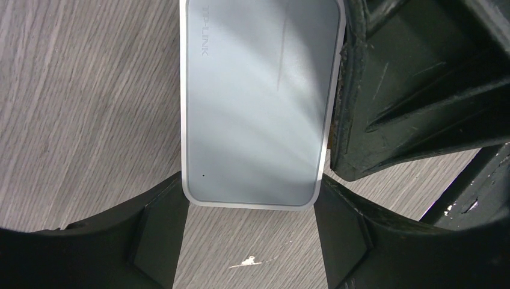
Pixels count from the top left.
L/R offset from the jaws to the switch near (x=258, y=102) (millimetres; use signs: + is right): 5
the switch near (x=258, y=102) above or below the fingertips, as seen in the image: above
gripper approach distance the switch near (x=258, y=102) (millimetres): 9
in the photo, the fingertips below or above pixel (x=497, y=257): above
